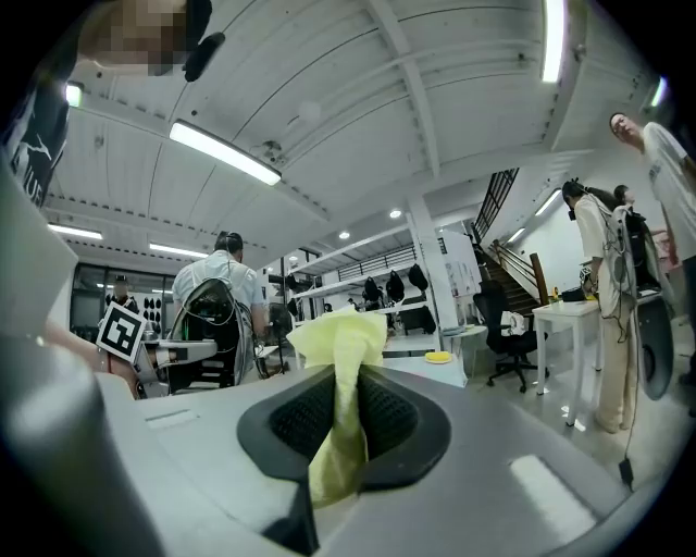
Which one is farther, camera-wise: point (250,207) or point (234,269)?
Point (250,207).
the depth at point (250,263)?
About 406 centimetres.
need distance point (297,146) to point (247,234)
About 212 centimetres.
Between point (438,311) and point (250,207), how far is it?
About 305 centimetres.
Farther one, point (438,311) or point (247,234)?
Point (247,234).
From point (234,269), how far is point (344,250)?
About 147 centimetres.
More than 300 centimetres between the camera and point (297,146)?
No.
Give the depth of point (344,250) relative to the camera.
About 206 centimetres.
